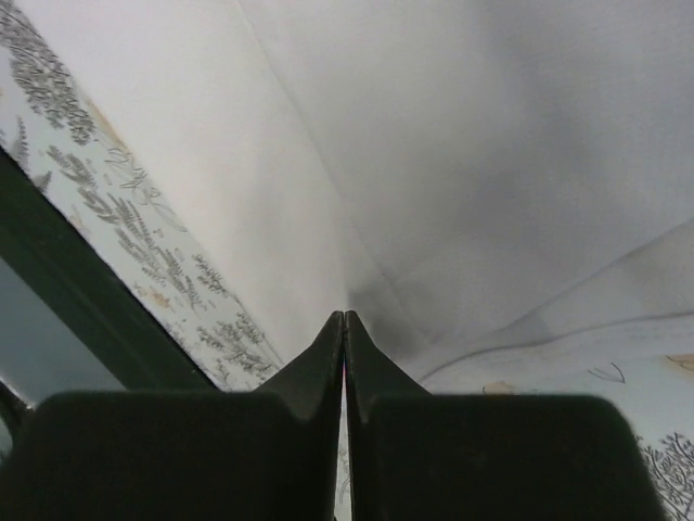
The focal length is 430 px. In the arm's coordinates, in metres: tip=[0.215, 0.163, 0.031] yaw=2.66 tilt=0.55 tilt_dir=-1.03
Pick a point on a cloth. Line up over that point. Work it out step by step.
Cloth: at (432, 167)
Spot straight below the gripper: (361, 298)
Error right in the image ~ 0.023 m
Error up in the image ~ 0.056 m
Image right, in the arm's axes = (cos(yaw), sin(yaw)) = (cos(2.66), sin(2.66)) = (-0.886, 0.463)
Image up, in the arm's axes = (-sin(yaw), cos(yaw)) = (-0.463, -0.886)
Move = error right * image right + error up * image up = 0.023 * (-0.886, 0.463) + 0.056 * (-0.463, -0.886) = (-0.046, -0.039) m
New position = tip + move = (0.215, 0.163) + (-0.046, -0.039) = (0.169, 0.124) m
Length of the move = sqrt((-0.046)**2 + (-0.039)**2) = 0.060 m
Lined up already (within 0.02 m)? 0.060 >= 0.02, so no
